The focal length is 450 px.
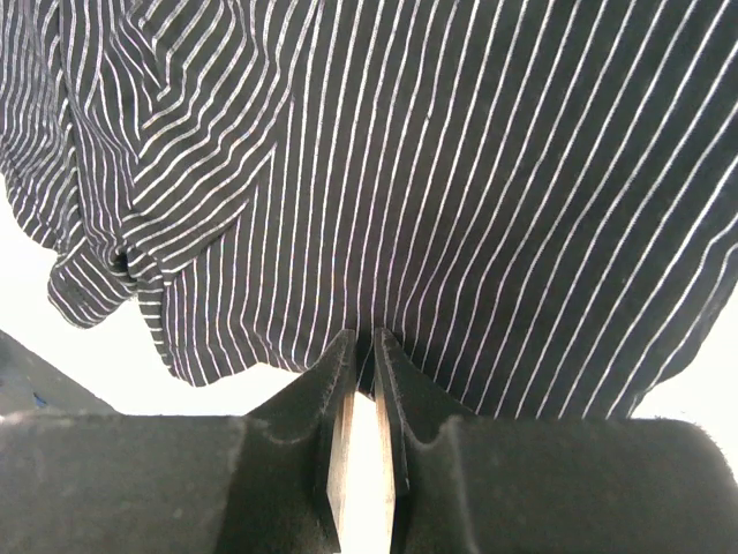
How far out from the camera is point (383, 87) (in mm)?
114

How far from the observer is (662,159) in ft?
0.311

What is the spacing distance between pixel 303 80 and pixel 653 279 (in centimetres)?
10.2

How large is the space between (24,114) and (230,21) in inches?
4.83

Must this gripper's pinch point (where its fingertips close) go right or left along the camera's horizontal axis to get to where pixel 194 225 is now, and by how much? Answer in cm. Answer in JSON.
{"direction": "left", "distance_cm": 6.1}

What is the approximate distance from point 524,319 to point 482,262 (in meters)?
0.019

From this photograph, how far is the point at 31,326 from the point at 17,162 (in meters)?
0.122

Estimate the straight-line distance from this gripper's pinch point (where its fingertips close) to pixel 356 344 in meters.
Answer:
0.005

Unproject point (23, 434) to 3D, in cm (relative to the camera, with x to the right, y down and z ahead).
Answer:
(-2.6, 1.1, 3.4)

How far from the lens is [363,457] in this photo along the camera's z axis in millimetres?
180

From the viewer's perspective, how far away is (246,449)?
0.041 metres

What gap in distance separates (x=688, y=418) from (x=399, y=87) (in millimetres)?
112

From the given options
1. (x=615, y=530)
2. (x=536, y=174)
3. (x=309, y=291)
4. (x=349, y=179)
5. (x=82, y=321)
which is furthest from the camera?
(x=82, y=321)

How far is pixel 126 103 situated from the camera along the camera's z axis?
15.5 cm

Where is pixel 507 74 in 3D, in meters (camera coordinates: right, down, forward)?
(0.031, -0.046, 0.100)

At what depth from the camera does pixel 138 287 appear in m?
0.189

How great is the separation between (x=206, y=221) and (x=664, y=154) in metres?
0.136

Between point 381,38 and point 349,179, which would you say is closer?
point 381,38

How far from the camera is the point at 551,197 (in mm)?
107

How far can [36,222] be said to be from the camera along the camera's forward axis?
215mm

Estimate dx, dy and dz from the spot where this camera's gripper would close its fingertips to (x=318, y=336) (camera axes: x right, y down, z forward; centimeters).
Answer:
(-1.6, 0.0, 0.9)

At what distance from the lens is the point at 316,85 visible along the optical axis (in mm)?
122

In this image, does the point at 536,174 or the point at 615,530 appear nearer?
the point at 615,530

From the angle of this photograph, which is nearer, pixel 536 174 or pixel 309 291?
pixel 536 174

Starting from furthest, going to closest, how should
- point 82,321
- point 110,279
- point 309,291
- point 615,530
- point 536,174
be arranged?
1. point 82,321
2. point 110,279
3. point 309,291
4. point 536,174
5. point 615,530

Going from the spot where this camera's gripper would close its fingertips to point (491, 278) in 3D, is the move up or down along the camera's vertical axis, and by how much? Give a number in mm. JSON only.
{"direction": "up", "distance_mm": 20}

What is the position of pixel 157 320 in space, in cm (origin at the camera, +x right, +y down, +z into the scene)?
(-9.1, 1.6, 19.4)
